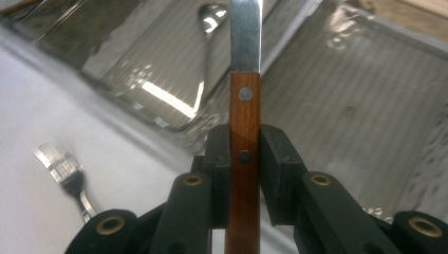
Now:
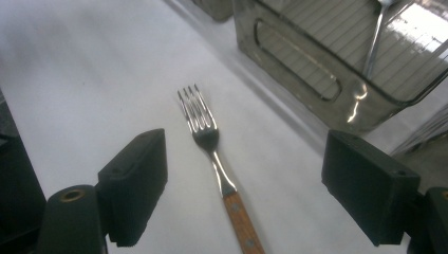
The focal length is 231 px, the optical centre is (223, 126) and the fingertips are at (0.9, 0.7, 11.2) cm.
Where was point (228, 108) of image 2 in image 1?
[91, 150]
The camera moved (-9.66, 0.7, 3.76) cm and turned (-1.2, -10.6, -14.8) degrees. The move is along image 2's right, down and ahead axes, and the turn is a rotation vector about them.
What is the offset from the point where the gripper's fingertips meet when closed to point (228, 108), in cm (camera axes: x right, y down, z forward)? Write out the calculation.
Match in image 1: (91, 150)
Lens distortion: small
Without the rotation = (91, 150) rotated by (1.2, 10.6, 14.8) degrees = (142, 117)
Disparity in x = 142 − 228 = -86 px
Pixels from centre = 142 − 223 = -81 px
Depth = (focal length × move right − pixels from centre × move ahead) ÷ disparity = (231 × (-9.66) − (-81) × 3.76) ÷ (-86) = (-2231.46 − (-304.56)) ÷ (-86) = -1926.9 ÷ (-86) = 22.4 cm
Right of the camera = (x − centre x) × depth ÷ focal length = (228 − 223) × 22.4 ÷ 231 = 0.5 cm
Down from the camera = (y − centre y) × depth ÷ focal length = (108 − 126) × 22.4 ÷ 231 = -1.7 cm
Offset = (right, down, depth) − fingertips = (0.5, -1.7, 22.4) − (0.9, 0.7, 11.2) = (-0.4, -2.4, 11.2) cm
Between the fingers? no
